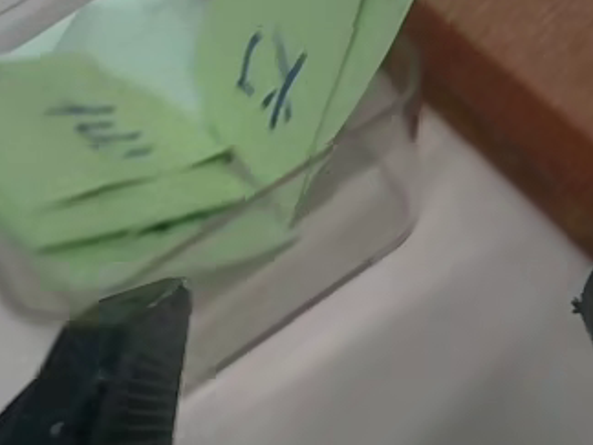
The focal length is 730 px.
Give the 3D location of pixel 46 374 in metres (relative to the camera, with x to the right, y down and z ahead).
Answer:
(-0.025, 0.015, 0.073)

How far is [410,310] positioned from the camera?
179mm

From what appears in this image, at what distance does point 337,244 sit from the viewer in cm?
19.7

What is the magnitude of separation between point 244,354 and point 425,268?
0.051 m

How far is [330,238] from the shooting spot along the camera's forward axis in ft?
0.651

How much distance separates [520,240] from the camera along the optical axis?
0.608ft

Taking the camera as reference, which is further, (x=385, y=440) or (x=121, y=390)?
(x=385, y=440)

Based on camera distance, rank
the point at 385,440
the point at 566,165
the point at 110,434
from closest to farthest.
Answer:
the point at 110,434
the point at 385,440
the point at 566,165

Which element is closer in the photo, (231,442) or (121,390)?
(121,390)

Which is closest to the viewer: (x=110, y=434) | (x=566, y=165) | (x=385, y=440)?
(x=110, y=434)

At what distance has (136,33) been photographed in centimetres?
24.7

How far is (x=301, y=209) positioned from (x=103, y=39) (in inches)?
3.91

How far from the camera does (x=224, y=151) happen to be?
8.41 inches

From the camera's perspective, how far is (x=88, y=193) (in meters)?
0.196

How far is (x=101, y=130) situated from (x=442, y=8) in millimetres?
112

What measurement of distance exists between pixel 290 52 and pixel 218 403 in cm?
9.0

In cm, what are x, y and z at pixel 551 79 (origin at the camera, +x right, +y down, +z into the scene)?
(7.4, -4.1, 20.4)

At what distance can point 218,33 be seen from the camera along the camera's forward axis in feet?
0.691

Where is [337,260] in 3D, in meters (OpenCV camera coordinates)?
(0.011, 0.011, 0.194)

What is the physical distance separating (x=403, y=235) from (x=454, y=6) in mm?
82

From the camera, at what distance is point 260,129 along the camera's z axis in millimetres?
200

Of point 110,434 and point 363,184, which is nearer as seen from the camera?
point 110,434
